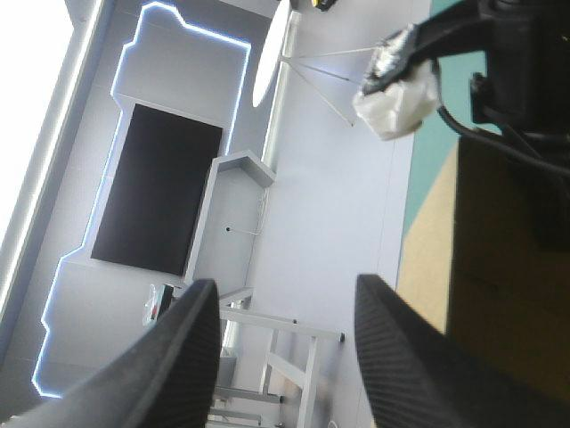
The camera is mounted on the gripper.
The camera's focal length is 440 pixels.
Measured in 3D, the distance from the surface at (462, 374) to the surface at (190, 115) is 711.6 centimetres.
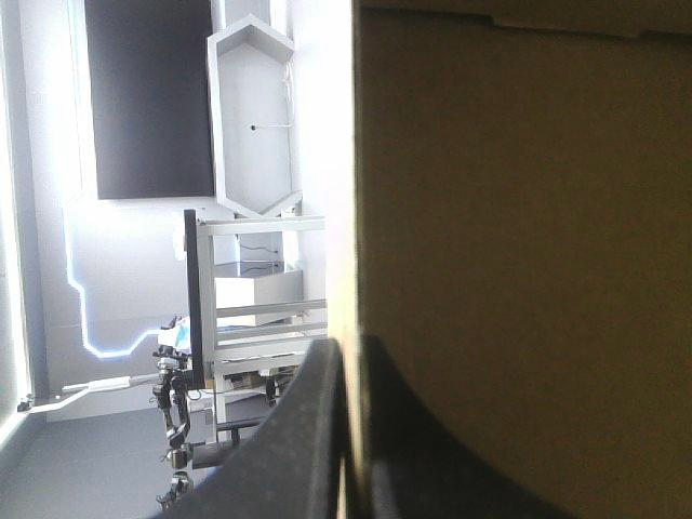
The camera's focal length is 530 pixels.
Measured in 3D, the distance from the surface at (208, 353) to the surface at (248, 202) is 347.7 centimetres.
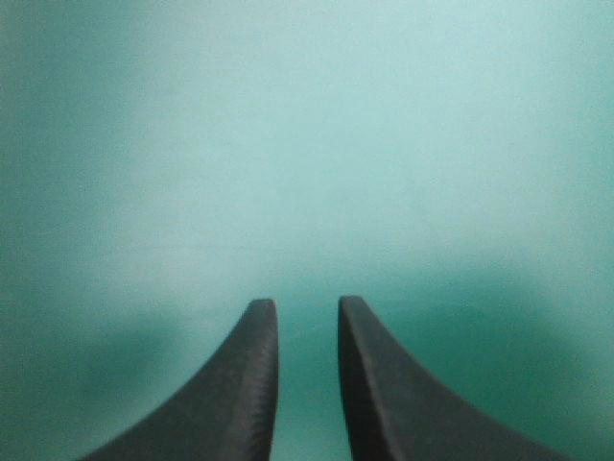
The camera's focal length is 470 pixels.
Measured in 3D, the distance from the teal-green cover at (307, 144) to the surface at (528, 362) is 19.0 centimetres.
